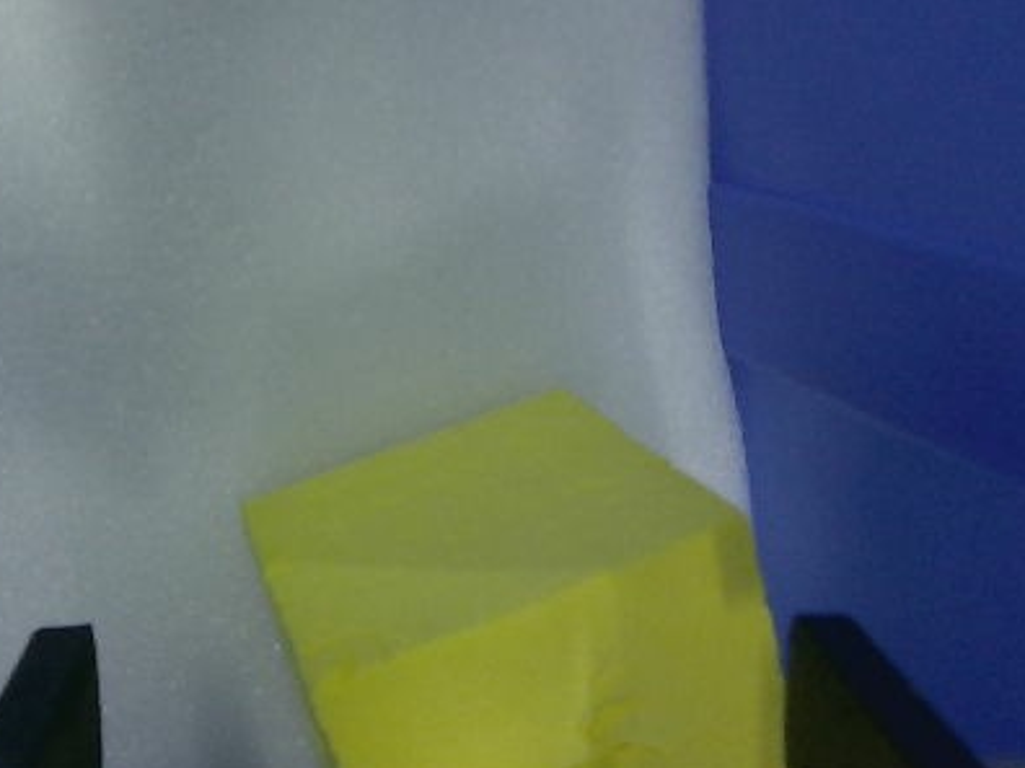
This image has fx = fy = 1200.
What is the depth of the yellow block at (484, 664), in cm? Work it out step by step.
True size ≈ 6.2 cm
Edges: (312, 703), (764, 601)
Size in the image = sqrt((764 - 312)^2 + (703 - 601)^2) = 463 px
Distance = focal length * true size / size in the image = 1200 * 6.2 / 463 = 16.1 cm
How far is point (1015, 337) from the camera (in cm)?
15.3
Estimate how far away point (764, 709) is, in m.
0.16
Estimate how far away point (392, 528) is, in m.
0.18
